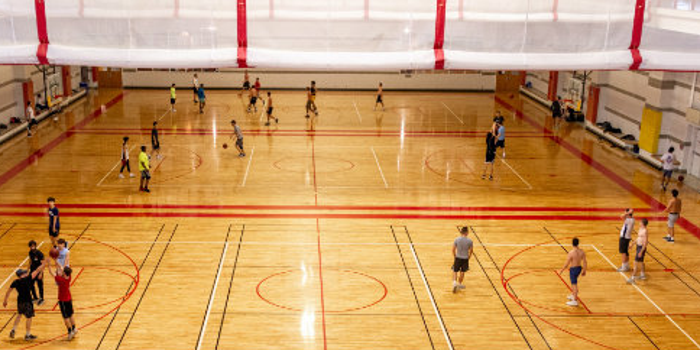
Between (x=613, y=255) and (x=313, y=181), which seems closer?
(x=613, y=255)

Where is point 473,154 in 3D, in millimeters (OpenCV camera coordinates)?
(4853, -815, 28080)

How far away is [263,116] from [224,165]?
9484 mm

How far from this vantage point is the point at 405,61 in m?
9.31

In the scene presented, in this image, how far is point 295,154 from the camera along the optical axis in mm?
27275

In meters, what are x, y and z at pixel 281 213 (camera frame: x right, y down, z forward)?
(-2.03, 1.13, 20.49)

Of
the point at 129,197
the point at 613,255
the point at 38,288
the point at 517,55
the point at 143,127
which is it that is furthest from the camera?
the point at 143,127

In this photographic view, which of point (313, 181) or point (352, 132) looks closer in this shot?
point (313, 181)

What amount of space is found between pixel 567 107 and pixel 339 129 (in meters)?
11.9

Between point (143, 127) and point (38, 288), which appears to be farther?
point (143, 127)

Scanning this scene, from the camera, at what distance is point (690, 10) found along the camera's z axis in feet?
31.7

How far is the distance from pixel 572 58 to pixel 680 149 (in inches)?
738

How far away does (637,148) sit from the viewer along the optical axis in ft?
93.4

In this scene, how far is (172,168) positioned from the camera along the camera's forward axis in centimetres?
2481

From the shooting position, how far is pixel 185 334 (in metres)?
13.2

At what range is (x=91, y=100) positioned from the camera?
37788 millimetres

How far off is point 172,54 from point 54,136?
22.6 metres

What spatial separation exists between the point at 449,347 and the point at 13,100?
2462cm

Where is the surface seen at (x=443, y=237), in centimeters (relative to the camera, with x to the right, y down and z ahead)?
(249, 170, 1900)

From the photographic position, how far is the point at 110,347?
12638mm

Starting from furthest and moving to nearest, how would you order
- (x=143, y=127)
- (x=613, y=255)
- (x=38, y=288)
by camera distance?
(x=143, y=127) > (x=613, y=255) > (x=38, y=288)

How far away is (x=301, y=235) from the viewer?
18.9 meters

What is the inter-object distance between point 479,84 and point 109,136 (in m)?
22.7
